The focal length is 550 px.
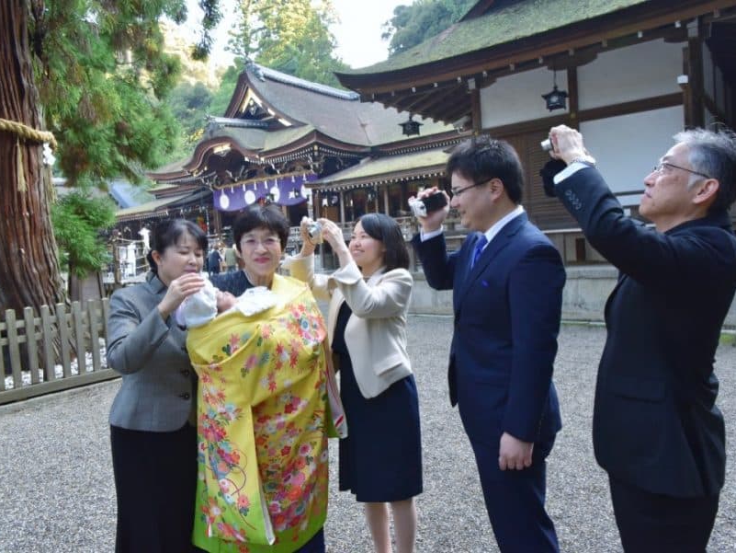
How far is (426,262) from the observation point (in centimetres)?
223

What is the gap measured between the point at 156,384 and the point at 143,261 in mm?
22254

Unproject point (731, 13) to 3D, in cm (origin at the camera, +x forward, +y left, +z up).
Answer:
(663, -443, 320)

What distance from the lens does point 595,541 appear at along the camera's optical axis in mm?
2461

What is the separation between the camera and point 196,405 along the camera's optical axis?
6.37 ft

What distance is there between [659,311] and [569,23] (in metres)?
7.39

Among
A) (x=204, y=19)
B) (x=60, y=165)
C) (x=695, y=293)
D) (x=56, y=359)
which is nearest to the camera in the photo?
(x=695, y=293)

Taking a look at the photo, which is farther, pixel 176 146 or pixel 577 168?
pixel 176 146

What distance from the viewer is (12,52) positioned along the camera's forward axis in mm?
5985

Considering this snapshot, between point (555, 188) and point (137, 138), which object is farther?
point (137, 138)

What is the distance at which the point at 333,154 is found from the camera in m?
19.6

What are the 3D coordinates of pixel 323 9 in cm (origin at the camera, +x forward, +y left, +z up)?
(4385, 351, 2130)

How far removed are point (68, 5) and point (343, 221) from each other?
13.3 metres

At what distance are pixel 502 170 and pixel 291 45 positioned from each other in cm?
4354

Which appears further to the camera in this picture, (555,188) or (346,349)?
(346,349)

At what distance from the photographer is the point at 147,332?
1714 mm

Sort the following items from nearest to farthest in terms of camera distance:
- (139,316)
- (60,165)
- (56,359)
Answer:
(139,316) < (56,359) < (60,165)

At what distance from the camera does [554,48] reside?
7.93 metres

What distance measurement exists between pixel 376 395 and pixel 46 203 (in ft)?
19.3

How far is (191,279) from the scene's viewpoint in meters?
1.68

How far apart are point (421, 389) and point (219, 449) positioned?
357cm

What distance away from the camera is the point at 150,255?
2.01m

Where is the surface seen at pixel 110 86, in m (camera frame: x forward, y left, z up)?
(7.94, 3.70, 2.73)
